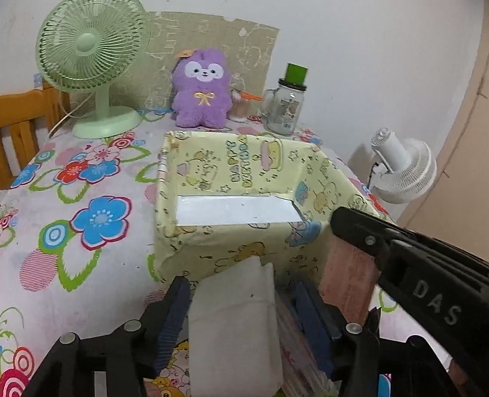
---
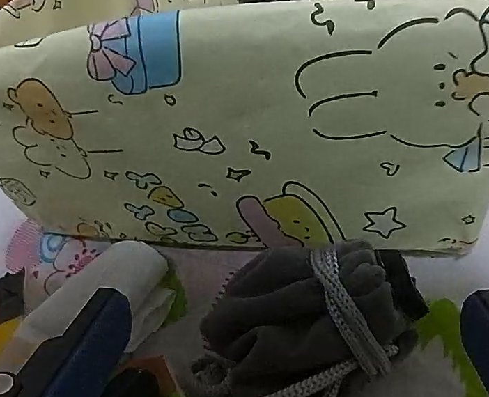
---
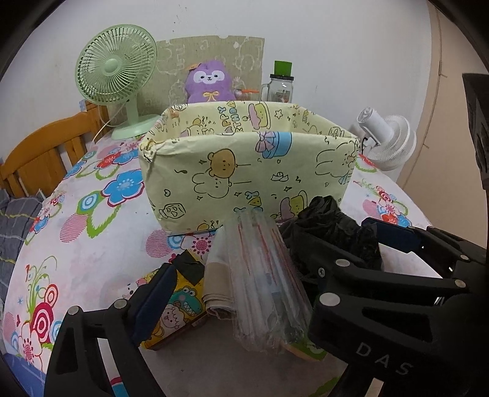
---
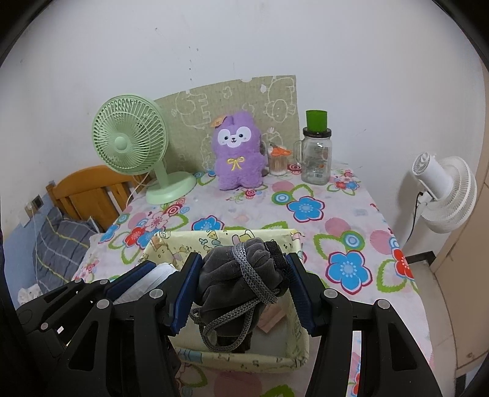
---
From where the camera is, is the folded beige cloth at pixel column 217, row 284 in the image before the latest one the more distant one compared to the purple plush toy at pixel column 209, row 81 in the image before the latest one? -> No
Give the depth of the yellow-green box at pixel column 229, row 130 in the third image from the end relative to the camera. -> The yellow-green box at pixel column 229, row 130 in the third image from the end sits 0.115 m from the camera.
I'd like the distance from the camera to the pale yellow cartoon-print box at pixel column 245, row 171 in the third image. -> The pale yellow cartoon-print box at pixel column 245, row 171 in the third image sits 0.139 m from the camera.
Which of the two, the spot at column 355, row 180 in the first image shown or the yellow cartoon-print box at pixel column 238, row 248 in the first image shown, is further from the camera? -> Of the spot at column 355, row 180 in the first image shown and the yellow cartoon-print box at pixel column 238, row 248 in the first image shown, the camera is farther from the spot at column 355, row 180 in the first image shown.
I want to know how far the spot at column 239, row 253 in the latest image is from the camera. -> The camera is separated from the spot at column 239, row 253 in the latest image by 0.100 m.
